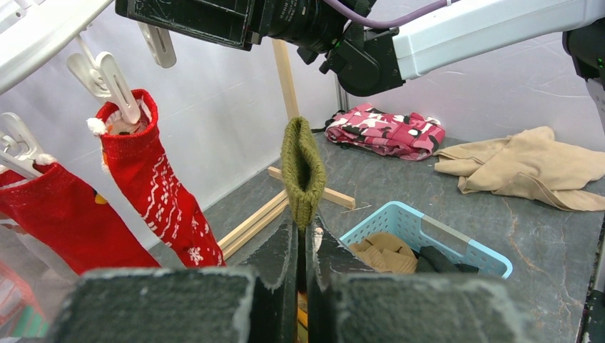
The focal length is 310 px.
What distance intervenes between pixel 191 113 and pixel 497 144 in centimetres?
68.6

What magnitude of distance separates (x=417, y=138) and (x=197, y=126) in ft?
1.801

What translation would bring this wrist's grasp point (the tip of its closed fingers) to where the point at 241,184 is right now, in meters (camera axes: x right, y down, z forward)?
(-0.174, 0.014, 0.677)

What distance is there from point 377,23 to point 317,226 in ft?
0.883

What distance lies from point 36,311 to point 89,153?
0.906 ft

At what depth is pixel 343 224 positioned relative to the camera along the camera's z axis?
641 millimetres

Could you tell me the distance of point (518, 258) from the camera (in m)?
0.509

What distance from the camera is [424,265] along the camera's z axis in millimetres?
479

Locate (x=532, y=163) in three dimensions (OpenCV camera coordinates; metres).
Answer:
(0.451, -0.019, 0.612)

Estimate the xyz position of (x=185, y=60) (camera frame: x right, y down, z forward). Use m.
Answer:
(-0.260, -0.239, 0.653)

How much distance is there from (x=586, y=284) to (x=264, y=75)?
0.767 metres

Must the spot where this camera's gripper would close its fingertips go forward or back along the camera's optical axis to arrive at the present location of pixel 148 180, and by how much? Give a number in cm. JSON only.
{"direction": "forward", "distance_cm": 6.6}

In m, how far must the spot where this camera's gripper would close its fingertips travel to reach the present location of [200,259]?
0.167

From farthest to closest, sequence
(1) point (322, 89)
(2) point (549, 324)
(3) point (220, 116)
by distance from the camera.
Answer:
(1) point (322, 89) → (3) point (220, 116) → (2) point (549, 324)

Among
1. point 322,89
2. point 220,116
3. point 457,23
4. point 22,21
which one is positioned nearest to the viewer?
point 22,21

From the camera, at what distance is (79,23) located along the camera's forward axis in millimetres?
179

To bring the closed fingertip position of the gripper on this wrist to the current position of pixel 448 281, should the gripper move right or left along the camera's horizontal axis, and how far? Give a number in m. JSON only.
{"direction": "right", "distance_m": 0.017}

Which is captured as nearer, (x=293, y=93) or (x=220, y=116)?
(x=293, y=93)

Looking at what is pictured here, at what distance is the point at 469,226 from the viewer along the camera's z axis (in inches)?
22.84

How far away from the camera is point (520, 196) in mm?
619

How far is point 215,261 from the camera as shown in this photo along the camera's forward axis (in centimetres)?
29.4

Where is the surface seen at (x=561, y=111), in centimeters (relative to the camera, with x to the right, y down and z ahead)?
(56.5, -13.7, 67.7)

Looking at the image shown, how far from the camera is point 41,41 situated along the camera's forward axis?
0.167 meters

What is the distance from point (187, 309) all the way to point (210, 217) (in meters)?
0.739

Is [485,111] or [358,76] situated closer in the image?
[358,76]

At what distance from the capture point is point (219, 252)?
307 mm

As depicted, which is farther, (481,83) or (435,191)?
(481,83)
